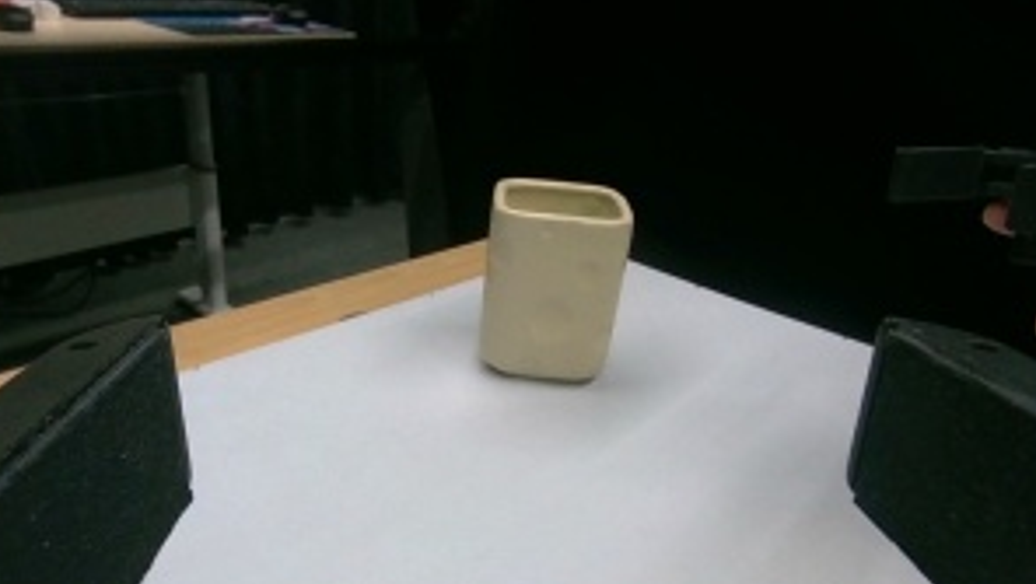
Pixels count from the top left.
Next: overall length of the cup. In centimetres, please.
Probably 13.1cm.

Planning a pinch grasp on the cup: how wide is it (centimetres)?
Looks like 8.0cm.

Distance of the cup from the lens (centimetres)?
Its depth is about 44.2cm.

